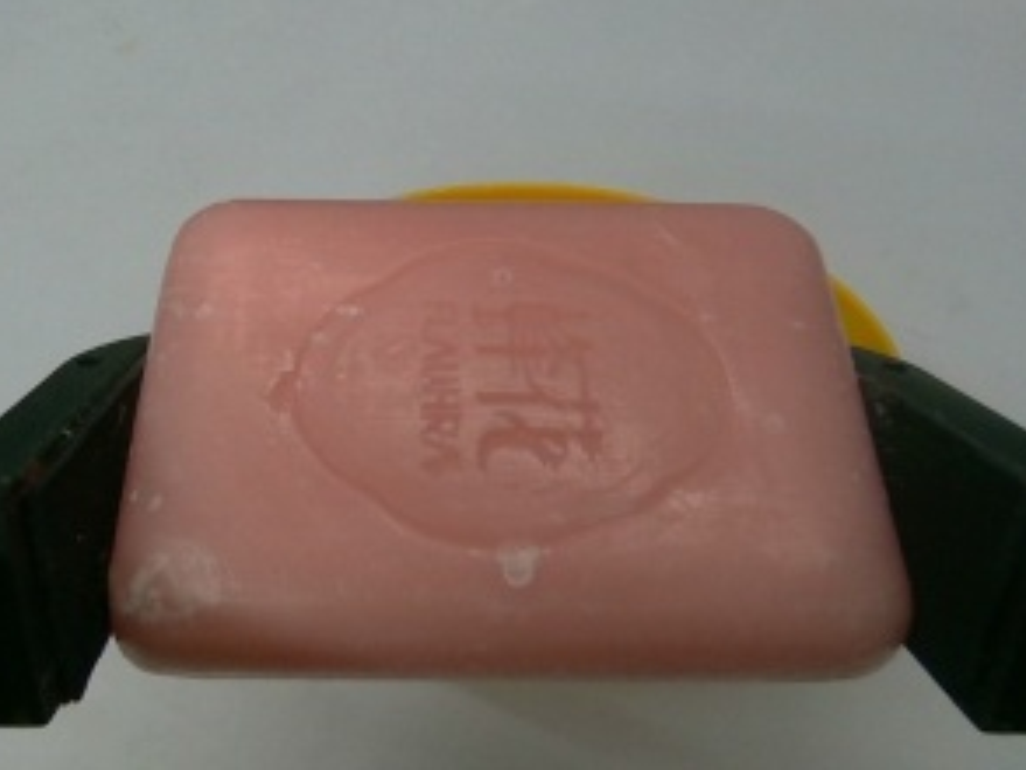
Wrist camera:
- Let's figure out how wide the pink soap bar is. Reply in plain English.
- I'd put it at 4.9 centimeters.
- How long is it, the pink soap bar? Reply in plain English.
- It comes to about 7.2 centimeters.
